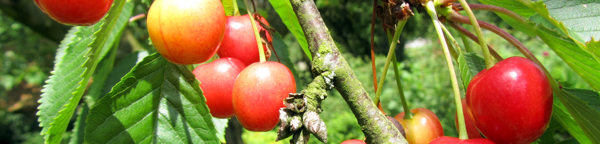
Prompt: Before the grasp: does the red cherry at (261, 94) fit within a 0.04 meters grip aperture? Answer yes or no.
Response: yes

